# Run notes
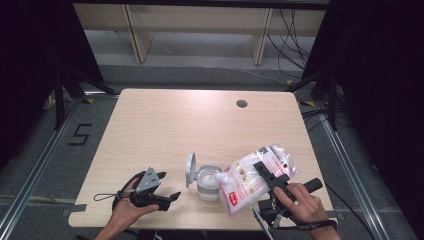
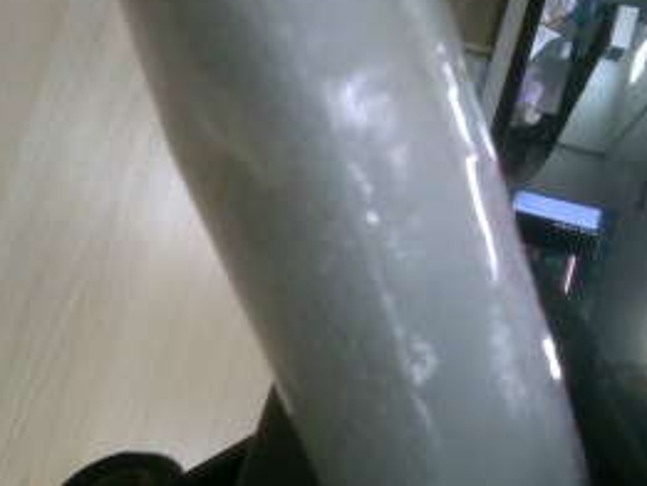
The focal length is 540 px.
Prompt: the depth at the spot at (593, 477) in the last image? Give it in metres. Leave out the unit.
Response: 0.06

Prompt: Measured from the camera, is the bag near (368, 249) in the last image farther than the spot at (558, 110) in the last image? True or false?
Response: False

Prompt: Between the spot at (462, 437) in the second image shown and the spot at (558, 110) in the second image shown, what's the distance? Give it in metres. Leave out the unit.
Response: 2.81

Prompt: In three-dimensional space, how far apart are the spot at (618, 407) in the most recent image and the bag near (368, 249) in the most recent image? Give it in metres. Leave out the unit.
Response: 0.04

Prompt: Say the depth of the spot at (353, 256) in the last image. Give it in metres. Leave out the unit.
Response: 0.06

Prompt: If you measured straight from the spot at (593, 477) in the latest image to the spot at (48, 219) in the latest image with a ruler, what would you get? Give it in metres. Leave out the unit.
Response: 0.26

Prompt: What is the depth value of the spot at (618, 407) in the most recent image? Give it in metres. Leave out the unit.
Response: 0.06

